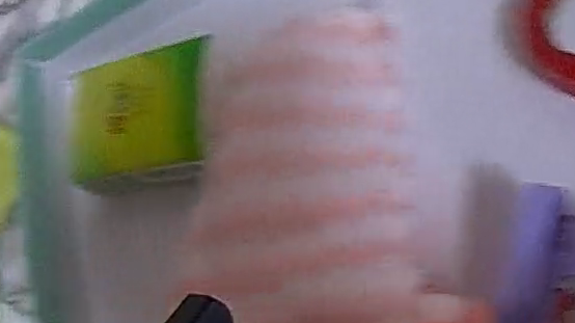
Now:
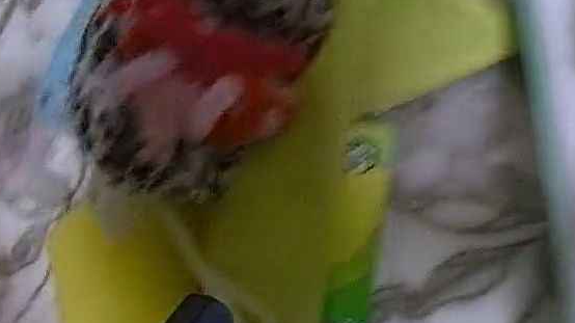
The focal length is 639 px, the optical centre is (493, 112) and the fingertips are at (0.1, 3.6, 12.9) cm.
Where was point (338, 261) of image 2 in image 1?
out of view
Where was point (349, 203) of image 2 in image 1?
out of view
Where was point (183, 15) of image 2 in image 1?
out of view
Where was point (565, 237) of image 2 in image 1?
[51, 316]
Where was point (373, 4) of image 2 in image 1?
out of view
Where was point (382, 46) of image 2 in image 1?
out of view
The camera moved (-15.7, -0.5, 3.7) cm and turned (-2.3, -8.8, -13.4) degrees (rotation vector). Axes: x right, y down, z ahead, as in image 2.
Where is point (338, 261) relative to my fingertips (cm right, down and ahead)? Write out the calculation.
Match in image 1: out of view, so can't triangulate
Estimated depth ≈ 17.3 cm
Right of the camera ≈ -4.4 cm
Down from the camera ≈ 4.2 cm
Offset = (right, down, depth) - fingertips = (-4.4, 4.2, 17.3) - (0.1, 3.6, 12.9) = (-4.5, 0.6, 4.4) cm
Would the fingertips close on that exact spot? no
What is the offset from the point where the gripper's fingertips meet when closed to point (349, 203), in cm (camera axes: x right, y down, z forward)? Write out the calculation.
Match in image 1: out of view, so can't triangulate
Estimated depth ≈ 17.9 cm
Right of the camera ≈ -4.2 cm
Down from the camera ≈ 2.6 cm
Offset = (right, down, depth) - fingertips = (-4.2, 2.6, 17.9) - (0.1, 3.6, 12.9) = (-4.3, -1.0, 5.0) cm
Would the fingertips close on that exact spot? no
